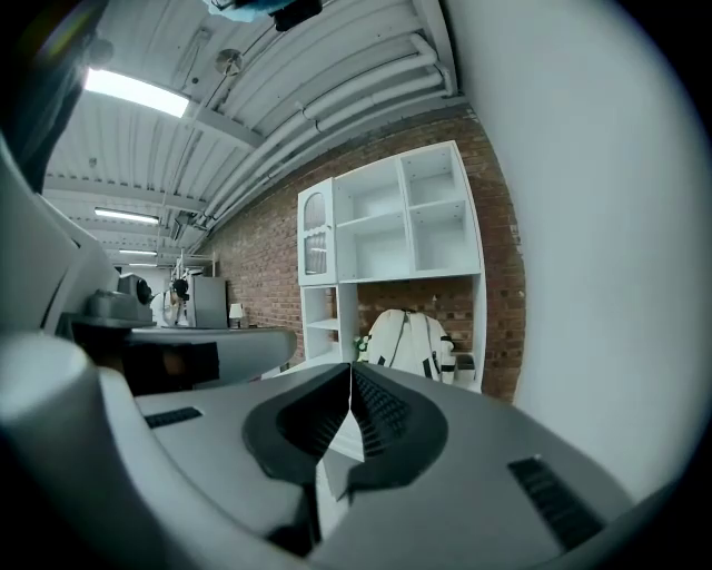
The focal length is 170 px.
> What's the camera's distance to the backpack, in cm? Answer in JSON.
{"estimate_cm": 63.3}
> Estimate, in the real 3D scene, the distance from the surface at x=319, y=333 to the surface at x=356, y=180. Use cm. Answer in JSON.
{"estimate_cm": 102.0}
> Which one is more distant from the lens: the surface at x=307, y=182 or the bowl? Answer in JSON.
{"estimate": null}
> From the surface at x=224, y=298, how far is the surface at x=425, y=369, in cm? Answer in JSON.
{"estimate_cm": 286.3}
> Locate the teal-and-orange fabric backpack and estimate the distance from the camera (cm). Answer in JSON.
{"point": null, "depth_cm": null}
